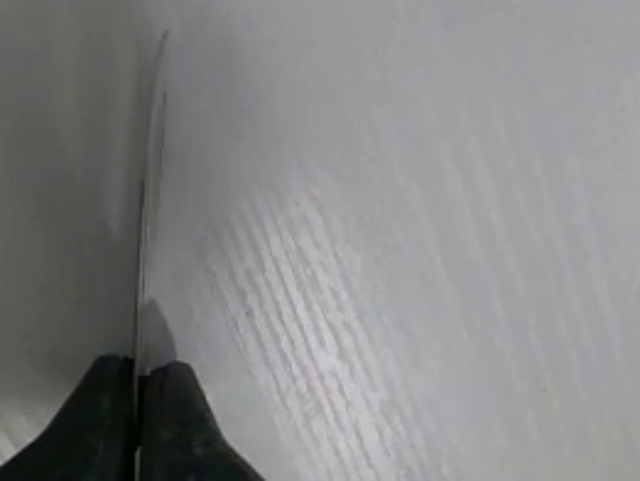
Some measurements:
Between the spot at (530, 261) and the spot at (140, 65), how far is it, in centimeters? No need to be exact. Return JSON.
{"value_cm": 7}
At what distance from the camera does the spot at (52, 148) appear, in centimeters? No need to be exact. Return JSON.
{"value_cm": 13}
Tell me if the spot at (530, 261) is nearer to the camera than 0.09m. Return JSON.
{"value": false}
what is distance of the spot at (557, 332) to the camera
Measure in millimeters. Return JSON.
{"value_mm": 164}
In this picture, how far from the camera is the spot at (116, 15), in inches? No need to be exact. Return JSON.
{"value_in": 5}
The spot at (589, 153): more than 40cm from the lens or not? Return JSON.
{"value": false}
